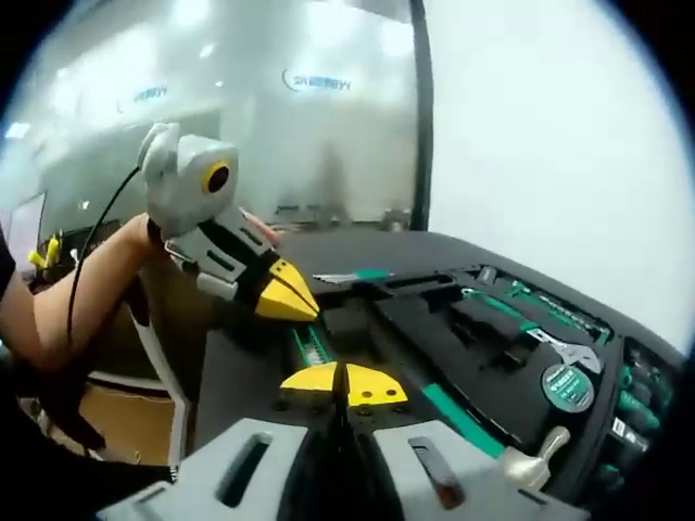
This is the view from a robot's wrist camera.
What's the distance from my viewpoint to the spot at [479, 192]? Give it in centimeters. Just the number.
62.6
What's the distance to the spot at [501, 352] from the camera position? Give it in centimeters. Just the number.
14.9
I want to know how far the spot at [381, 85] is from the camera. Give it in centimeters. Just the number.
67.9
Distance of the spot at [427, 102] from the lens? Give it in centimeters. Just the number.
72.9
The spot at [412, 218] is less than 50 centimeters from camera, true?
no
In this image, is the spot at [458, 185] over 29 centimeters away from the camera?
yes
